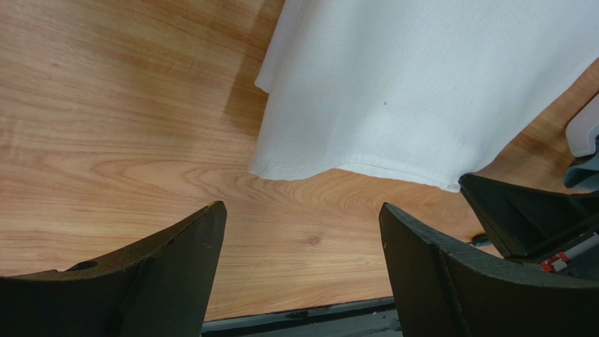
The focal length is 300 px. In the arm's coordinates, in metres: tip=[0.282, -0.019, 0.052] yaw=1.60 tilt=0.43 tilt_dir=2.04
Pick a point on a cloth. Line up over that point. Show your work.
Cloth: at (408, 82)
Spot straight below the gripper: (280, 168)
Gap right in the image ~ 0.090 m
Gap up in the image ~ 0.031 m
Image right, in the arm's axes = (cos(yaw), sin(yaw)) = (cos(1.60), sin(1.60)) = (-0.029, 1.000)
Image up, in the arm's axes = (-sin(yaw), cos(yaw)) = (-1.000, -0.029)
Move = gap right * image right + gap up * image up = 0.090 * (-0.029, 1.000) + 0.031 * (-1.000, -0.029) = (-0.034, 0.089) m
Goal = tip + move = (0.282, -0.019) + (-0.034, 0.089) = (0.248, 0.070) m
Distance to move = sqrt((-0.034)**2 + 0.089**2) = 0.095 m
Lined up before moving (within 0.02 m)? 0.095 >= 0.02, so no
